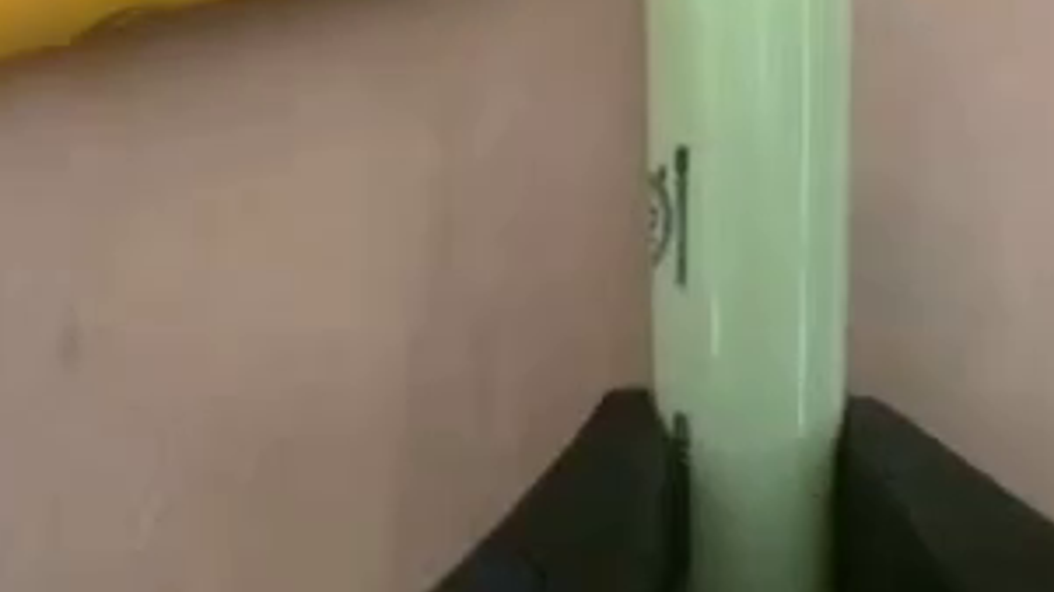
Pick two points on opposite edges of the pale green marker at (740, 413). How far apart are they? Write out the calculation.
Physical span: about 1.5 cm
Edges: (660, 413), (842, 413)
Apparent span = 842 - 660 = 182 px
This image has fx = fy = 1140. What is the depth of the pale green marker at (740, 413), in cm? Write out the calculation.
Distance = focal length * physical span / apparent span = 1140 * 1.5 / 182 = 9.4 cm
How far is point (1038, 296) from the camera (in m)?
0.120
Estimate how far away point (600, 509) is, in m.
0.079
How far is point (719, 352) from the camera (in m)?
0.089
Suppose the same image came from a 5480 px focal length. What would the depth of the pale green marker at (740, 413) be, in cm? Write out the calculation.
Distance = focal length * physical span / apparent span = 5480 * 1.5 / 182 = 45.2 cm
